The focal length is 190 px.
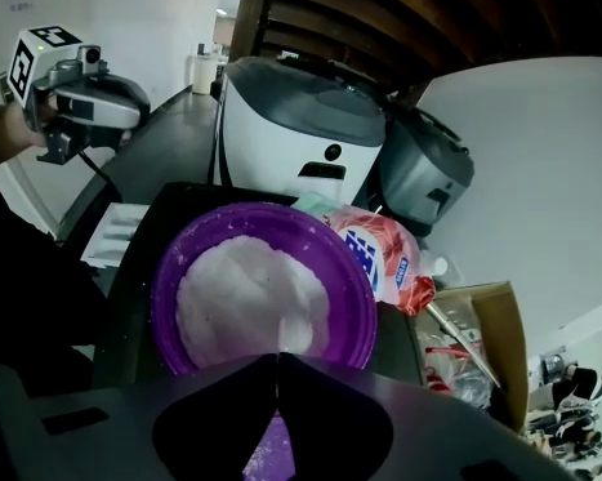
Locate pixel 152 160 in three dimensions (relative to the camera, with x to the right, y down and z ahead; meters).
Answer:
(-1.502, -0.871, 1.623)

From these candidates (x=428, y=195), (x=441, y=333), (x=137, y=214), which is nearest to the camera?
(x=137, y=214)

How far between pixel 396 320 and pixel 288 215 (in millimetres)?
322

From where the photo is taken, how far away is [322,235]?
185 millimetres

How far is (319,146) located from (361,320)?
0.486 m

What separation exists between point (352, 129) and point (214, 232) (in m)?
0.515

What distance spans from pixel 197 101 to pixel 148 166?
2.357 metres

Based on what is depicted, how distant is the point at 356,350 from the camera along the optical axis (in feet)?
0.445

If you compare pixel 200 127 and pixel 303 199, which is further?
pixel 200 127

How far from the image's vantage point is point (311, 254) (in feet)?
0.617

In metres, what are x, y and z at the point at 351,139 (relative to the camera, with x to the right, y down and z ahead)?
(0.147, -0.288, 0.531)

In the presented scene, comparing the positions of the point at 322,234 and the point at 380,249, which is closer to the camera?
the point at 322,234

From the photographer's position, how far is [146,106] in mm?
135

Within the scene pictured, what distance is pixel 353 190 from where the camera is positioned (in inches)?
28.35

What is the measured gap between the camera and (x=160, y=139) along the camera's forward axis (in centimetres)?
187.4

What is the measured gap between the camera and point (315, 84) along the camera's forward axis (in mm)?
421

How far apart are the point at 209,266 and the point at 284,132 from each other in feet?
1.433

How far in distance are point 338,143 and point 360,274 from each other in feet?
1.543

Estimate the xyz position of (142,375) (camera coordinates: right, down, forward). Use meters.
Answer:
(-0.195, 0.168, 0.161)

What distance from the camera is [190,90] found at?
319.6 centimetres

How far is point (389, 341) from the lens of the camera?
0.321m

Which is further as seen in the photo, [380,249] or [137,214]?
[137,214]

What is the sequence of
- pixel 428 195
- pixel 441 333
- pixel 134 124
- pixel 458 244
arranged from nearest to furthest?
pixel 134 124 < pixel 441 333 < pixel 428 195 < pixel 458 244
